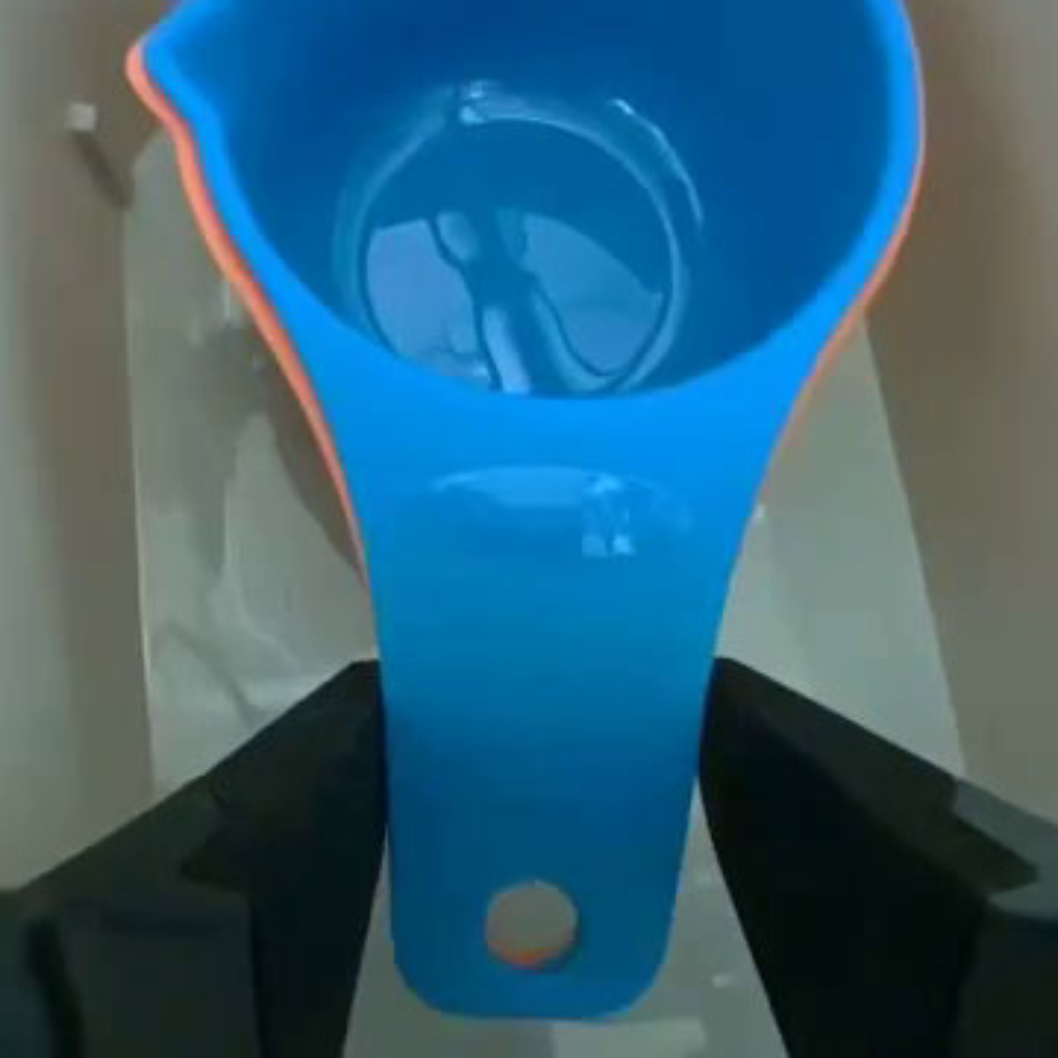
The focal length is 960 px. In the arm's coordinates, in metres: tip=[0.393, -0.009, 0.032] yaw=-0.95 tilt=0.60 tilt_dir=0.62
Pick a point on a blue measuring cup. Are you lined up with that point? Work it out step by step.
Blue measuring cup: pixel (548, 201)
Going straight down, the gripper lands at: (538, 696)
Error right in the picture ≈ 0.002 m
Error up in the picture ≈ 0.061 m
Picture right, in the arm's axes = (cos(yaw), sin(yaw)) = (cos(-0.95), sin(-0.95)) = (0.582, -0.813)
Picture up, in the arm's axes = (-sin(yaw), cos(yaw)) = (0.813, 0.582)
Move = error right × picture right + error up × picture up = 0.002 × (0.582, -0.813) + 0.061 × (0.813, 0.582) = (0.051, 0.034) m
Goal = tip + move = (0.393, -0.009) + (0.051, 0.034) = (0.444, 0.025) m
Length of the move = √(0.051² + 0.034²) = 0.061 m
Lined up (within 0.02 m)? 0.061 ≥ 0.02, so no
